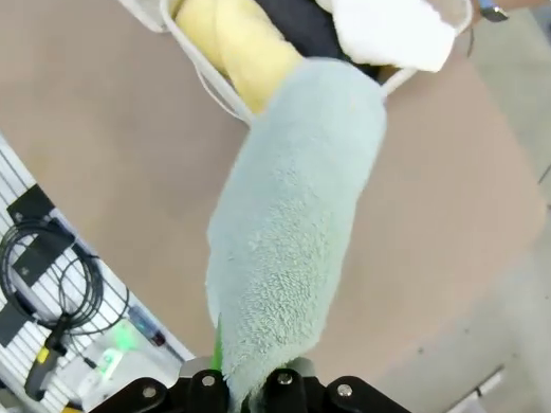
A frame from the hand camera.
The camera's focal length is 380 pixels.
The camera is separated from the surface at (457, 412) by 167.7 cm.
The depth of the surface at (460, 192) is 52.7 cm.
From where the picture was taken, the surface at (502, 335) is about 165.3 cm away.
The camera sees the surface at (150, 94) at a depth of 47.3 cm.
